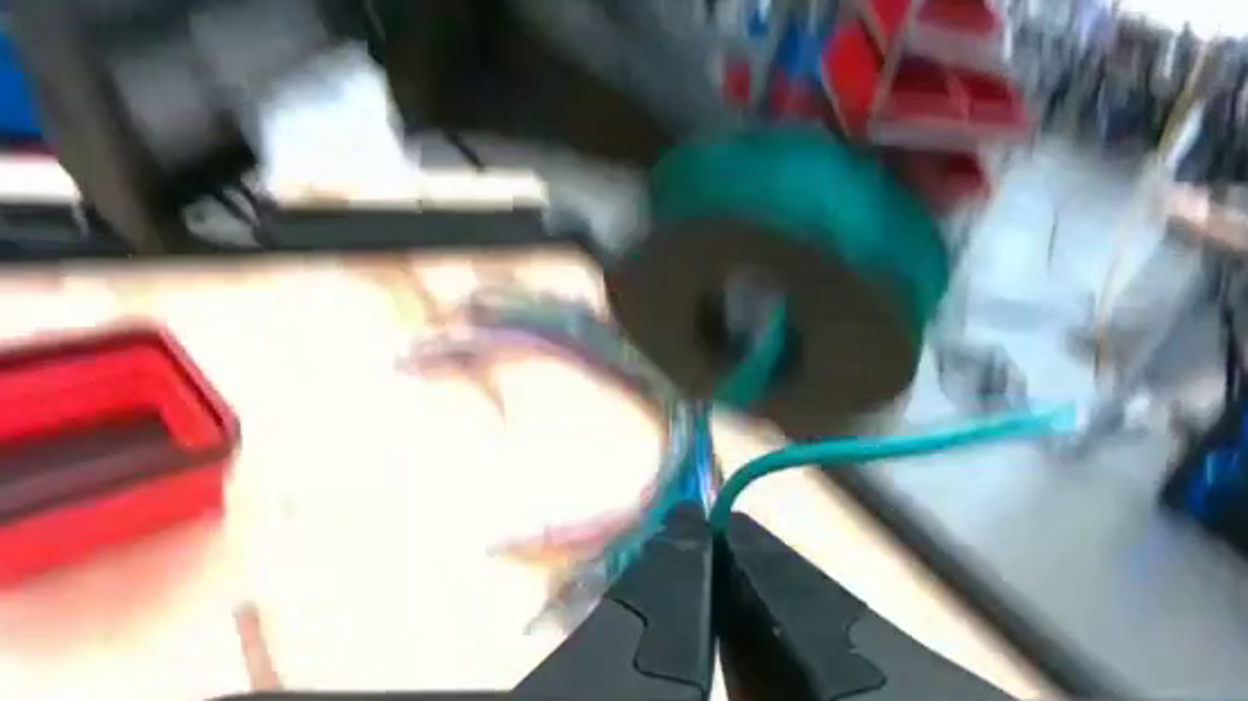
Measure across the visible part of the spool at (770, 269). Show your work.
True size ~ 5.5 cm
Edges: (652, 218), (923, 335)
Size in the image = sqrt((923 - 652)**2 + (335 - 218)**2) = 295 px
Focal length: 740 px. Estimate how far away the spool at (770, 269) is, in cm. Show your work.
Depth = focal length * true size / size in the image = 740 * 5.5 / 295 = 13.8 cm
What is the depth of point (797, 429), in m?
0.155
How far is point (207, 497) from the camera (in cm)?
34.3
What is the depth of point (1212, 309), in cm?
221.7
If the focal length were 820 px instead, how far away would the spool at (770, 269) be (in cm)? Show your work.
Depth = focal length * true size / size in the image = 820 * 5.5 / 295 = 15.3 cm
